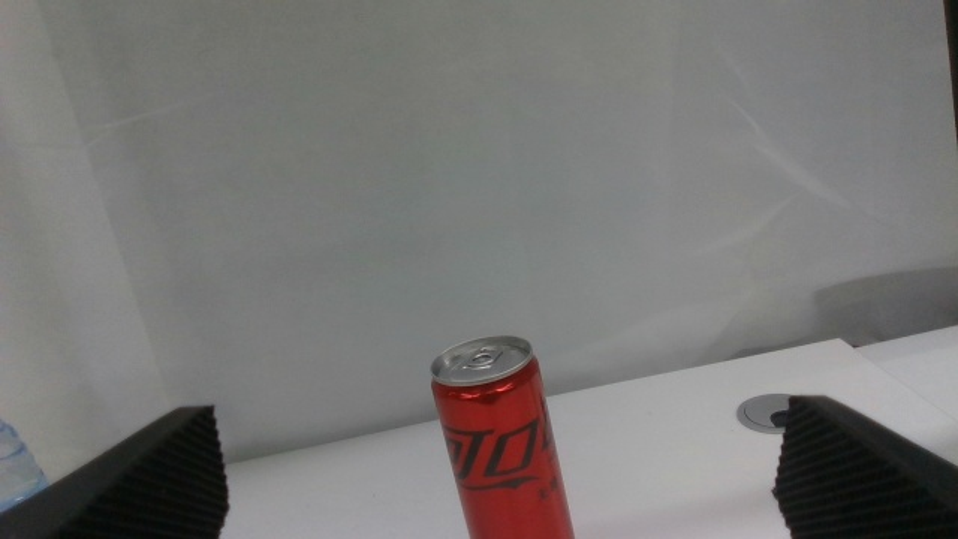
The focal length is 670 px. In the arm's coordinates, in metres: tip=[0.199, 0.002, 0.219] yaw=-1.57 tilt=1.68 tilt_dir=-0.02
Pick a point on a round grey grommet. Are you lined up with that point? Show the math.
Round grey grommet: pixel (764, 410)
Where the gripper would land if lowered vertically: below the image
Gap right in the image ≈ 0.171 m
Gap up in the image ≈ 0.362 m
Image right, in the arm's axes = (cos(yaw), sin(yaw)) = (cos(-1.57), sin(-1.57)) = (0.001, -1.000)
Image up, in the arm's axes = (-sin(yaw), cos(yaw)) = (1.000, 0.001)
Move = gap right × image right + gap up × image up = 0.171 × (0.001, -1.000) + 0.362 × (1.000, 0.001) = (0.362, -0.171) m
Goal = tip + move = (0.199, 0.002) + (0.362, -0.171) = (0.561, -0.169) m
Length of the move = √(0.362² + (-0.171)²) = 0.400 m
Lined up (within 0.02 m)? 0.400 ≥ 0.02, so no
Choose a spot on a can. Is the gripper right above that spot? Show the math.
Can: pixel (487, 379)
Where the gripper would land if lowered vertically: below the image
Gap right in the image ≈ -0.013 m
Gap up in the image ≈ 0.172 m
Image right, in the arm's axes = (cos(yaw), sin(yaw)) = (cos(-1.57), sin(-1.57)) = (0.001, -1.000)
Image up, in the arm's axes = (-sin(yaw), cos(yaw)) = (1.000, 0.001)
Move = gap right × image right + gap up × image up = -0.013 × (0.001, -1.000) + 0.172 × (1.000, 0.001) = (0.172, 0.013) m
Goal = tip + move = (0.199, 0.002) + (0.172, 0.013) = (0.371, 0.015) m
Length of the move = √(0.172² + 0.013²) = 0.172 m
Lined up (within 0.02 m)? 0.172 ≥ 0.02, so no
